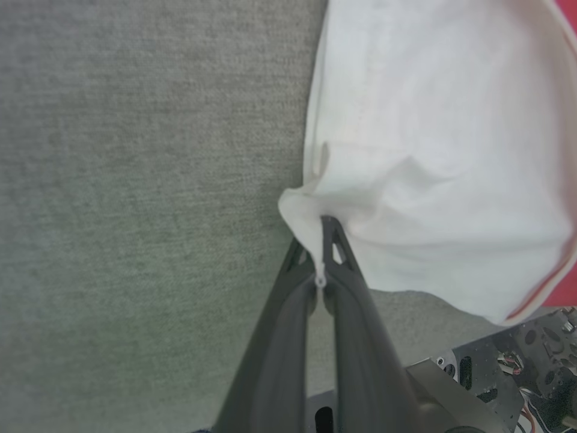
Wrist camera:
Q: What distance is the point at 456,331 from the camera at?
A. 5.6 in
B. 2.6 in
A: A. 5.6 in
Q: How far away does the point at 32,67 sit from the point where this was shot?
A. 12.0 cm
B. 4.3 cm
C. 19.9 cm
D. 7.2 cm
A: D. 7.2 cm
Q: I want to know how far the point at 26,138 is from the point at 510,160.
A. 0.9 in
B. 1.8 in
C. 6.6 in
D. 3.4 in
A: C. 6.6 in
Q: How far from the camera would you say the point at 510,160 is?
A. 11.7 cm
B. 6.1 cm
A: A. 11.7 cm
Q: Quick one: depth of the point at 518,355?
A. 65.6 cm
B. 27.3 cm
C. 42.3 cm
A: C. 42.3 cm
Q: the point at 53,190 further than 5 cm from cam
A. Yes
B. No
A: A. Yes
